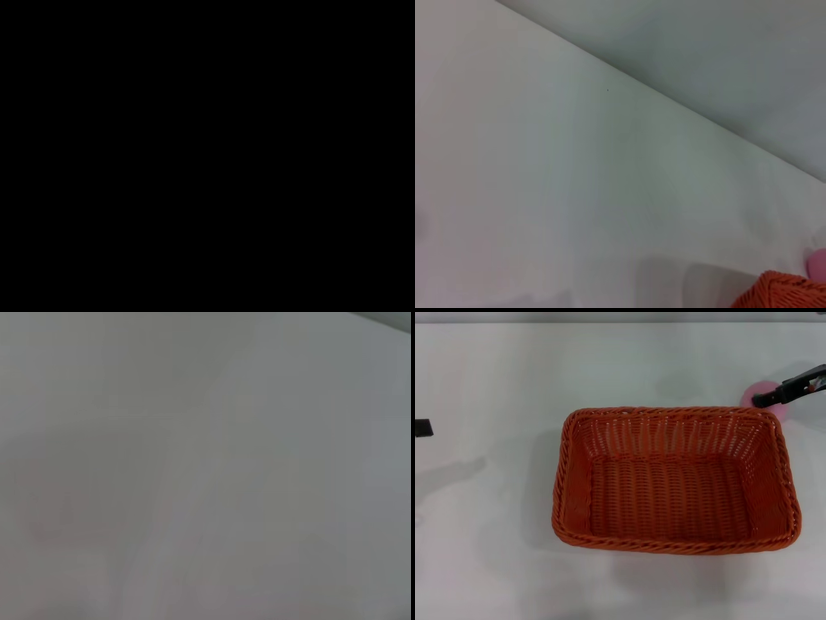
Which of pixel (x=103, y=487) and pixel (x=317, y=335) is at the front, depth-wise?
A) pixel (x=103, y=487) B) pixel (x=317, y=335)
-> A)
How far back from the lens is pixel (x=210, y=450)?
A) 29.4 centimetres B) 55.1 centimetres C) 8.3 centimetres D) 15.7 centimetres
-> A)
Find the depth of pixel (x=242, y=418).
A) 30.3 centimetres B) 15.8 centimetres
-> A)
I'd like the distance from the camera to pixel (x=144, y=348).
A) 31.5 centimetres B) 15.3 centimetres
-> A)
20 centimetres — is pixel (x=255, y=456) closer than that to the camera?
A) Yes B) No
-> B)
